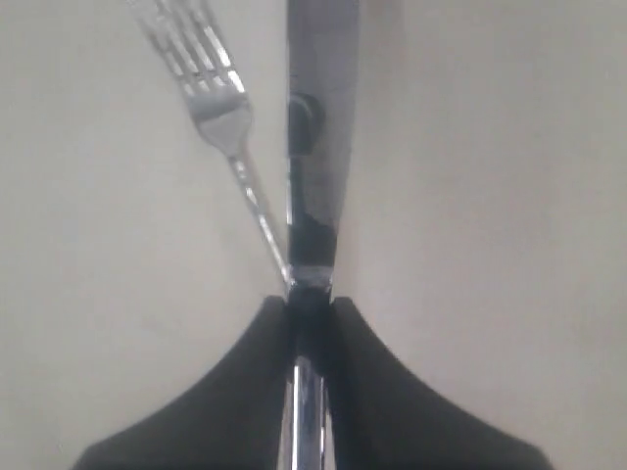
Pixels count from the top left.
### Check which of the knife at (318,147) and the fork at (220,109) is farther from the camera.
fork

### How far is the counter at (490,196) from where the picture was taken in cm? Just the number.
19.9

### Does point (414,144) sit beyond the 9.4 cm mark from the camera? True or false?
True.

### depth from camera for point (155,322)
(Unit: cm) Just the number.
23.5

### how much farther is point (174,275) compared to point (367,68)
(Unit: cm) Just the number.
3.3

